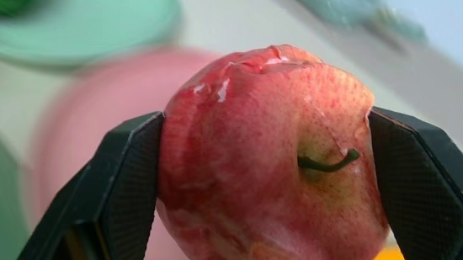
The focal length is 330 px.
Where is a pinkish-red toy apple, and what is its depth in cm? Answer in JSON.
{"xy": [268, 201], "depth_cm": 7.9}
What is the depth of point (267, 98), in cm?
8.5
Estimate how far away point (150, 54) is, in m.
0.265
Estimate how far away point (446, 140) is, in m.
0.073
